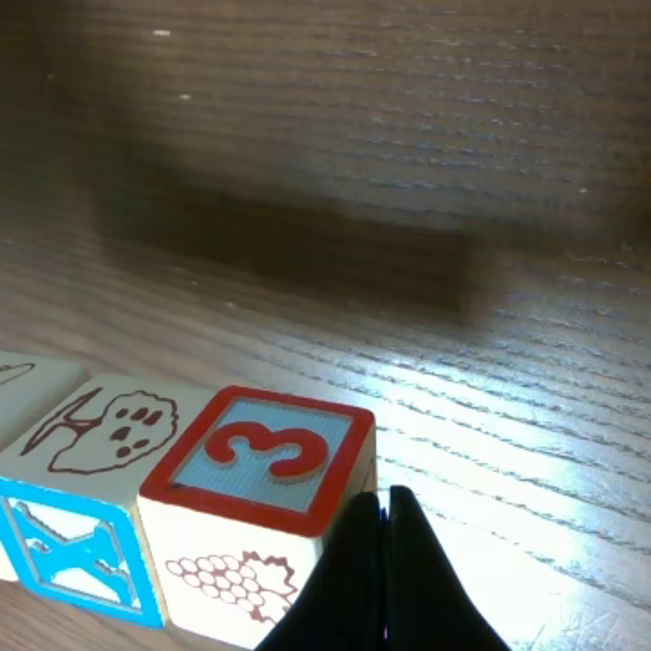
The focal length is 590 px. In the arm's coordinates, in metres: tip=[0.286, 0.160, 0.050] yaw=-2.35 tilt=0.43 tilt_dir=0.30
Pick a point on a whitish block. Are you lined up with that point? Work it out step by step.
Whitish block: at (60, 481)
Spot straight below the gripper: (458, 409)
Gap right in the picture ≈ -0.049 m
Gap up in the picture ≈ 0.007 m (measured in the arm's xy plane; from this camera angle, the point appears below the landing spot)
Picture right, in the arm's axes = (cos(yaw), sin(yaw)) = (cos(-2.35), sin(-2.35)) = (-0.703, -0.711)
Picture up, in the arm's axes = (-sin(yaw), cos(yaw)) = (0.711, -0.703)
Move = gap right · picture right + gap up · picture up = -0.049 · (-0.703, -0.711) + 0.007 · (0.711, -0.703) = (0.039, 0.030) m
Target = tip + move = (0.286, 0.160) + (0.039, 0.030) = (0.325, 0.190) m
Distance to move = √(0.039² + 0.030²) = 0.049 m
Lined up (within 0.02 m)? 0.049 ≥ 0.02, so no
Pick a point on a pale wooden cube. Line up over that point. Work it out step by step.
Pale wooden cube: at (246, 494)
Spot straight below the gripper: (458, 409)
Gap right in the picture ≈ -0.016 m
Gap up in the picture ≈ 0.009 m (measured in the arm's xy plane; from this camera angle, the point appears below the landing spot)
Picture right, in the arm's axes = (cos(yaw), sin(yaw)) = (cos(-2.35), sin(-2.35)) = (-0.703, -0.711)
Picture up, in the arm's axes = (-sin(yaw), cos(yaw)) = (0.711, -0.703)
Move = gap right · picture right + gap up · picture up = -0.016 · (-0.703, -0.711) + 0.009 · (0.711, -0.703) = (0.018, 0.005) m
Target = tip + move = (0.286, 0.160) + (0.018, 0.005) = (0.304, 0.165) m
Distance to move = √(0.018² + 0.005²) = 0.019 m
Lined up already (within 0.02 m)? 0.019 < 0.02, so yes
